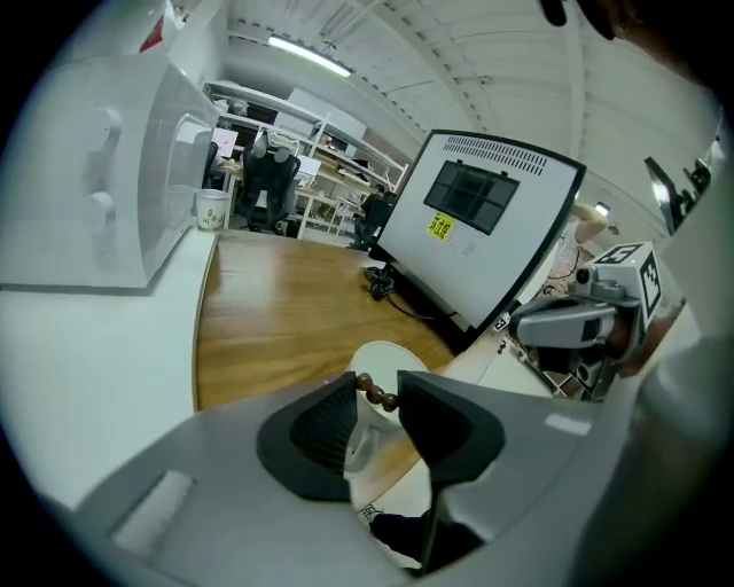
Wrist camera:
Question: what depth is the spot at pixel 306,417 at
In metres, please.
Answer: The spot at pixel 306,417 sits 0.060 metres from the camera.

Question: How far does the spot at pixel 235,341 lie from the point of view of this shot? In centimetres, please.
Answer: The spot at pixel 235,341 lies at roughly 18.2 centimetres from the camera.

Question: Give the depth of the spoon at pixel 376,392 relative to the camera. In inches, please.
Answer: From where the picture was taken, the spoon at pixel 376,392 is about 4.3 inches away.

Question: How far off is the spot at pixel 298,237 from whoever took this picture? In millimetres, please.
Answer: The camera is separated from the spot at pixel 298,237 by 2046 millimetres.

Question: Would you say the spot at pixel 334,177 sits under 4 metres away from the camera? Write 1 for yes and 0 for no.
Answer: 1

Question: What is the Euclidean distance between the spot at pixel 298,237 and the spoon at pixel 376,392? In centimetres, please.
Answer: Between the spot at pixel 298,237 and the spoon at pixel 376,392, the distance is 227.6 centimetres.

